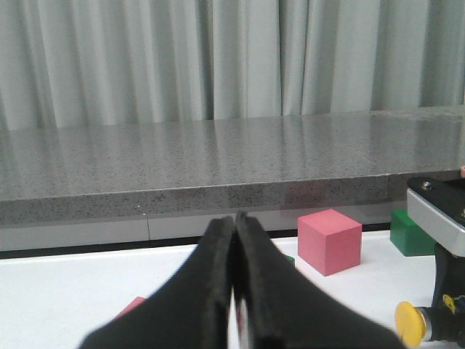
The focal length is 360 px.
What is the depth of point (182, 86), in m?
1.145
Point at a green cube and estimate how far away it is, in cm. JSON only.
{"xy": [409, 238], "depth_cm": 49.6}
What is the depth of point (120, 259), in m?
0.537
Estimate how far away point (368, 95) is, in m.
1.156
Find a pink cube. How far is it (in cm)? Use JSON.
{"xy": [328, 235], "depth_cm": 45.4}
